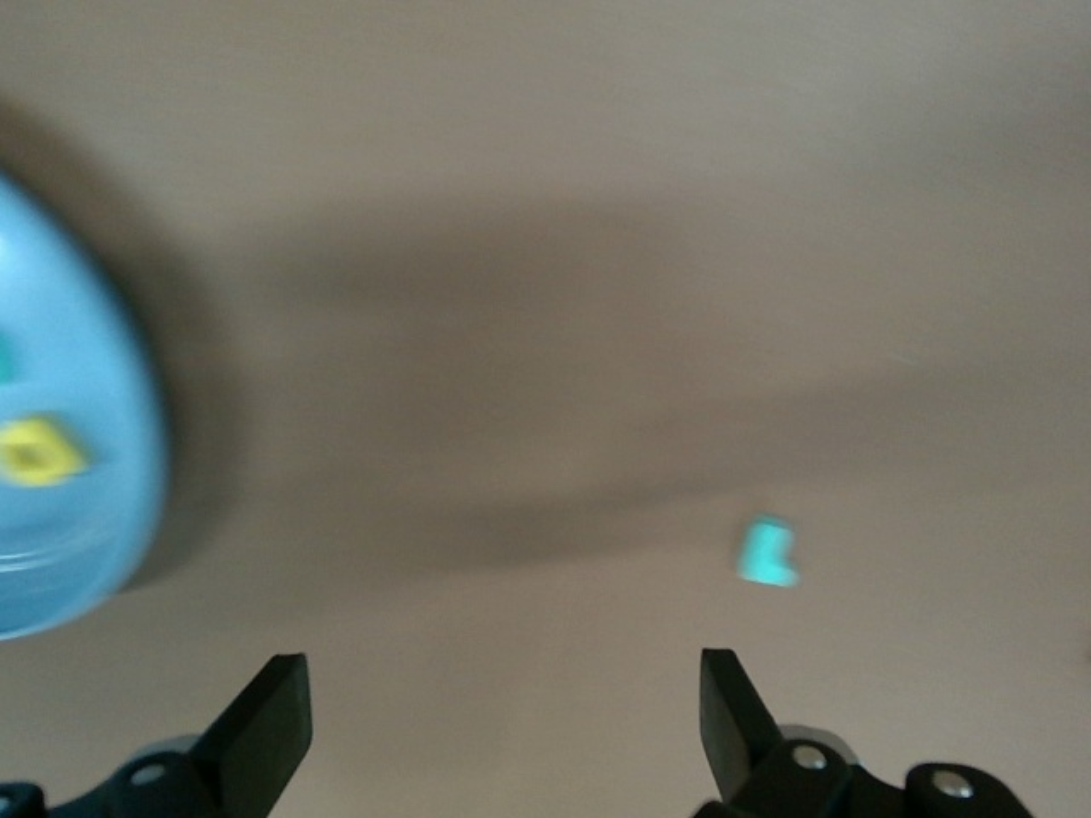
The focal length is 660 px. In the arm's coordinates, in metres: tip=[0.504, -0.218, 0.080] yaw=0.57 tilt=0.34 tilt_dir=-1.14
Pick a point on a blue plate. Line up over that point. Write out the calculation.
Blue plate: at (86, 459)
Where the gripper would land: (533, 488)
Gap right in the picture ~ -0.161 m
Gap up in the picture ~ 0.016 m
Picture right, in the arm's axes = (cos(yaw), sin(yaw)) = (cos(0.57), sin(0.57)) = (0.842, 0.540)
Picture up, in the arm's axes = (-sin(yaw), cos(yaw)) = (-0.540, 0.842)
Move = gap right * picture right + gap up * picture up = -0.161 * (0.842, 0.540) + 0.016 * (-0.540, 0.842) = (-0.144, -0.073) m
New position = tip + move = (0.504, -0.218) + (-0.144, -0.073) = (0.360, -0.291) m
Length of the move = sqrt((-0.144)**2 + (-0.073)**2) = 0.161 m
Lined up already (within 0.02 m)? 0.161 >= 0.02, so no
